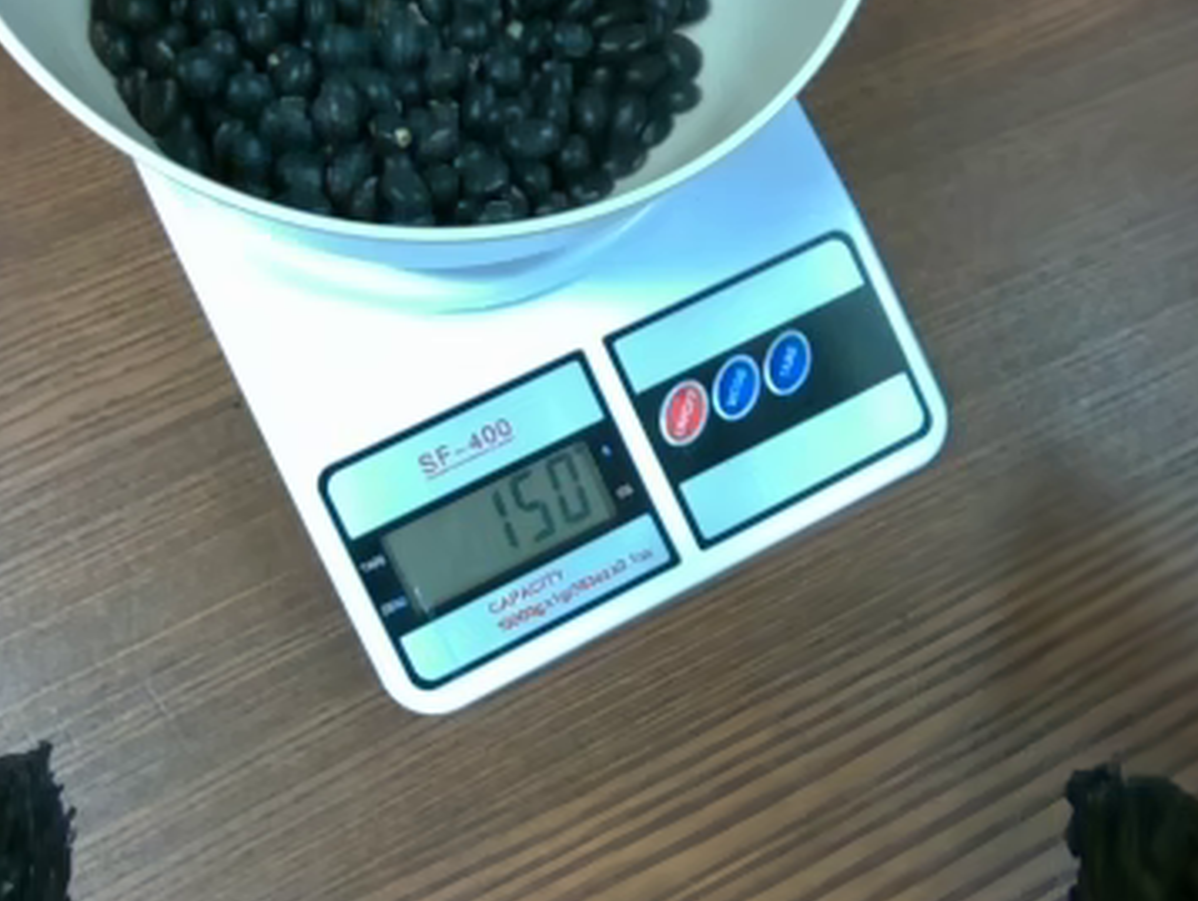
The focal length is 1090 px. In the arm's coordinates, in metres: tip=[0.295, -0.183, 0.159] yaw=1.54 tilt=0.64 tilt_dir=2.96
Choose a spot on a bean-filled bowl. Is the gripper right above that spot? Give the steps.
Bean-filled bowl: pixel (811, 35)
Spot straight below the gripper: (510, 697)
Error right in the picture ≈ 0.047 m
Error up in the picture ≈ 0.122 m
Picture right, in the arm's axes = (cos(yaw), sin(yaw)) = (cos(1.54), sin(1.54)) = (0.031, 1.000)
Picture up, in the arm's axes = (-sin(yaw), cos(yaw)) = (-1.000, 0.031)
Move = error right × picture right + error up × picture up = 0.047 × (0.031, 1.000) + 0.122 × (-1.000, 0.031) = (-0.121, 0.051) m
New position = tip + move = (0.295, -0.183) + (-0.121, 0.051) = (0.174, -0.132) m
Length of the move = √((-0.121)² + 0.051²) = 0.131 m
Lined up (within 0.02 m)? 0.131 ≥ 0.02, so no
